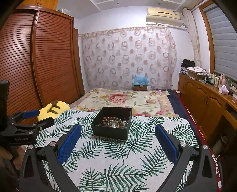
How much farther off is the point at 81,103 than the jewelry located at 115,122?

75.6 centimetres.

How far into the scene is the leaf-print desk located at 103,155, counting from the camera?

24.2 centimetres.

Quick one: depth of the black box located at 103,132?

30.0 centimetres.

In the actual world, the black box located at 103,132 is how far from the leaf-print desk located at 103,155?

8.2 centimetres.

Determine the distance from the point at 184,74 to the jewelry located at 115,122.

203.9 centimetres.

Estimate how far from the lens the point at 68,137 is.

7.8 centimetres.

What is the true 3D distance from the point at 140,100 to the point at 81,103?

77.3 centimetres.

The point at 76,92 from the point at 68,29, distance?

108.0 centimetres.

